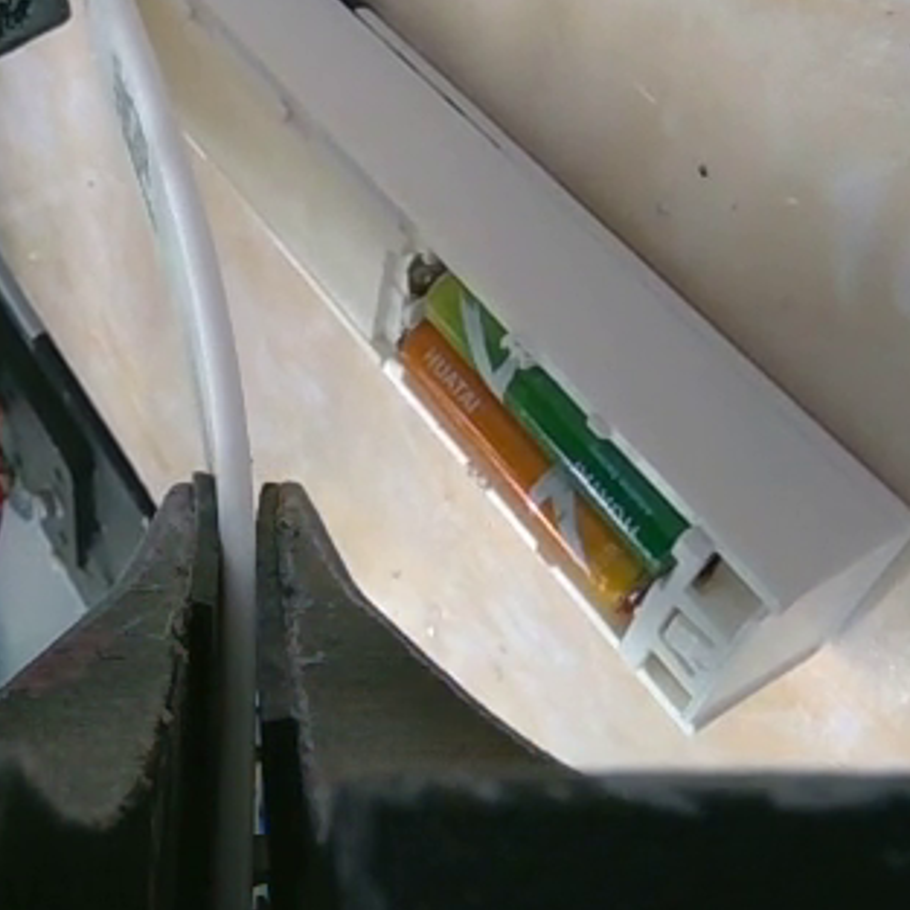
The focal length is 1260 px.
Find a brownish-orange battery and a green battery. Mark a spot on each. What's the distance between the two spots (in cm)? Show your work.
Brownish-orange battery: at (585, 548), depth ≈ 13.9 cm
Green battery: at (524, 388), depth ≈ 14.1 cm
Gap in the image plane ≈ 1.9 cm
Depth gap = 14.1 - 13.9 = 0.2 cm
Total distance = sqrt(gap in the image plane^2 + depth gap^2) = sqrt(1.9^2 + 0.2^2) = 1.9 cm
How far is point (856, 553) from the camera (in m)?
0.122
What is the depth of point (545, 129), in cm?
15.8
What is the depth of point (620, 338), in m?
0.139
